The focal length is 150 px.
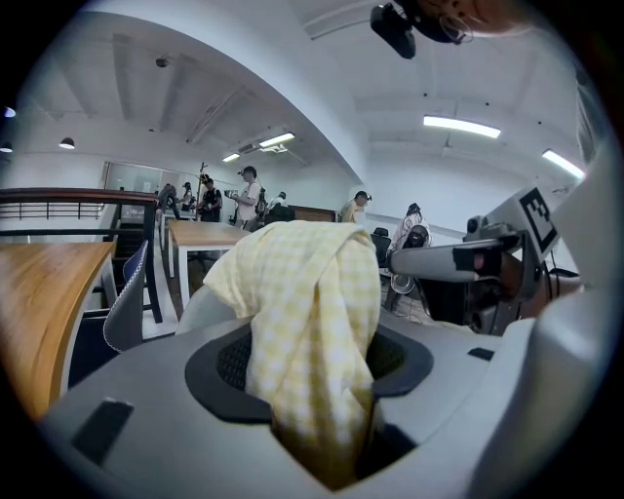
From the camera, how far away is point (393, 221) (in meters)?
2.991

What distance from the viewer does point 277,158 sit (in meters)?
4.457

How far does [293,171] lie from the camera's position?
4181 mm

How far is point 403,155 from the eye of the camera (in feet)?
8.714

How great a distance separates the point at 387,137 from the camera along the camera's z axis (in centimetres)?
249.6

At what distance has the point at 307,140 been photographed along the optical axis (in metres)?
3.147

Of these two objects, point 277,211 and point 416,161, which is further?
point 416,161

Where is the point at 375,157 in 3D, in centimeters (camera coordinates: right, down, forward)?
(152.9, -210.3, 297.5)

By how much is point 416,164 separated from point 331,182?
207.9cm

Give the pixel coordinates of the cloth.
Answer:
(315,321)

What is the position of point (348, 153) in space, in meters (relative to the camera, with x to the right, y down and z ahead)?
(0.609, -1.504, 2.094)

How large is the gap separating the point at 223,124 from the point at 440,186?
5.440 metres

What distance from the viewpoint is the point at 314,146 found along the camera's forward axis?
3399mm

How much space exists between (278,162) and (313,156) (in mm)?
1379

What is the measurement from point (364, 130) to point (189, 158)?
5361 millimetres

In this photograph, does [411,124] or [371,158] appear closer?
[411,124]

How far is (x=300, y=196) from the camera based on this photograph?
13.364 ft

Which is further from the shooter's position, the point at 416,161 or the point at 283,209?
the point at 416,161
